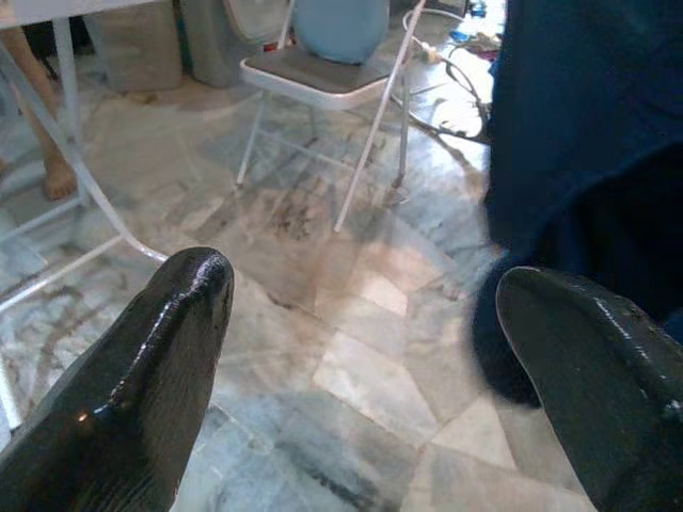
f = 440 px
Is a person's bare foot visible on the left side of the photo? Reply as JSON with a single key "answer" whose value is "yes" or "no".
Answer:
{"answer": "yes"}
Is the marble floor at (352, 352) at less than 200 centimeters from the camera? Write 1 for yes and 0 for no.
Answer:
1
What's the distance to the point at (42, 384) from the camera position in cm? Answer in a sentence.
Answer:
Relative to the camera, the point at (42, 384) sits at a depth of 85.9 centimeters.
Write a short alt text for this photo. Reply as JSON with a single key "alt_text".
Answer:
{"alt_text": "Two dark gripper fingers above a patterned stone floor, with metal-legged furniture and cables in the background"}
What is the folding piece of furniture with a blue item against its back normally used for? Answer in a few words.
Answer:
Sitting on
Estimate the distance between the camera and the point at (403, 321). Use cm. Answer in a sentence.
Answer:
The point at (403, 321) has a depth from the camera of 102.7 centimeters.
